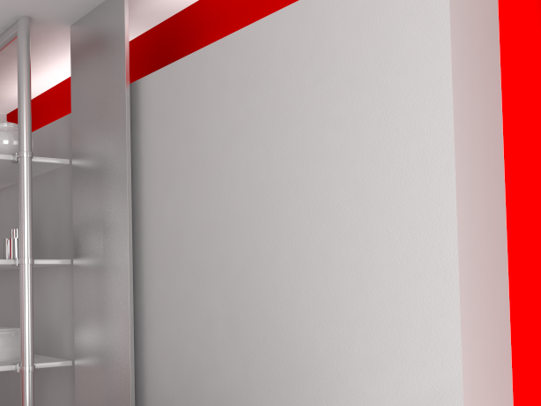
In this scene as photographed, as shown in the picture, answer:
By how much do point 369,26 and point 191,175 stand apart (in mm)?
1039

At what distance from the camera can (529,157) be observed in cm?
223

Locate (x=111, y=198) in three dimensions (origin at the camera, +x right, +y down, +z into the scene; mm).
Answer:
(-715, -22, 3484)

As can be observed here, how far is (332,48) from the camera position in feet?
8.03

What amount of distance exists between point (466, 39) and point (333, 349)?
0.97 meters

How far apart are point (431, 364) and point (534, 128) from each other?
71cm

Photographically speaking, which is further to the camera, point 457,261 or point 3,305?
point 3,305

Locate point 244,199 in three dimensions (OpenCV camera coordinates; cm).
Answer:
(-9, -1, 278)

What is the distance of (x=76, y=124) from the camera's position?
3.83 m

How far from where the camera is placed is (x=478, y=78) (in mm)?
2138

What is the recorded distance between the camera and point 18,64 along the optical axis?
3.72m

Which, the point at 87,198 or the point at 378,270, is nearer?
the point at 378,270

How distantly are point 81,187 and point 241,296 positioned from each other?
134 cm

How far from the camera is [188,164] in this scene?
310cm

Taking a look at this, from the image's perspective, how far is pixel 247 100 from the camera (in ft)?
9.17

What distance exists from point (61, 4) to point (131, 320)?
1.51m

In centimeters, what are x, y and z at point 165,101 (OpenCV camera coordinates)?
(-44, -42, 326)

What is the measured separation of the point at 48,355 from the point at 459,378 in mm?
2825

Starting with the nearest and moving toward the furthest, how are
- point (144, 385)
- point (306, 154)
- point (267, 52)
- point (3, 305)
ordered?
point (306, 154), point (267, 52), point (144, 385), point (3, 305)

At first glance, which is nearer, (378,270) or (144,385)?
(378,270)

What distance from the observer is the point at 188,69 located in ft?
10.3

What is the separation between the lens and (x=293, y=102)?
2.58 meters

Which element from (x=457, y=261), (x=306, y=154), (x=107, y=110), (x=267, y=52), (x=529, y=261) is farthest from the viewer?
(x=107, y=110)
